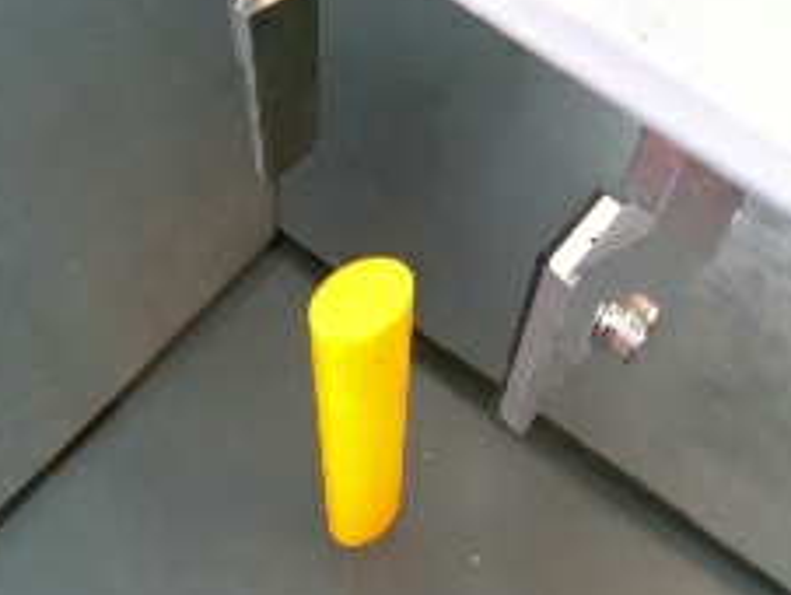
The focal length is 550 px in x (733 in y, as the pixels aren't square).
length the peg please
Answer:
100mm
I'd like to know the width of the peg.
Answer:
32mm
